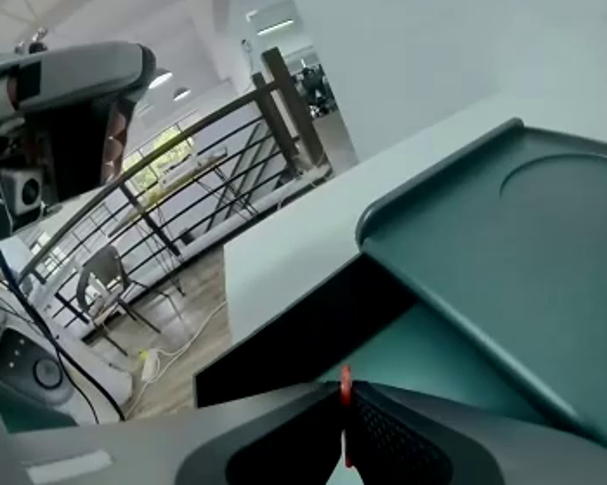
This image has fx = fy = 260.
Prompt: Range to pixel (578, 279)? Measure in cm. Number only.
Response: 6.1

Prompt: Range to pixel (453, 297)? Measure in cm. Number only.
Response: 8.4

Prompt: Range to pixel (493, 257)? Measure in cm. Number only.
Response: 8.9

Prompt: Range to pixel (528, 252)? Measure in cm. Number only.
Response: 8.1

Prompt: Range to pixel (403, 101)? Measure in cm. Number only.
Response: 74.4

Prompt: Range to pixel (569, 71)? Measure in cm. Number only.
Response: 24.6

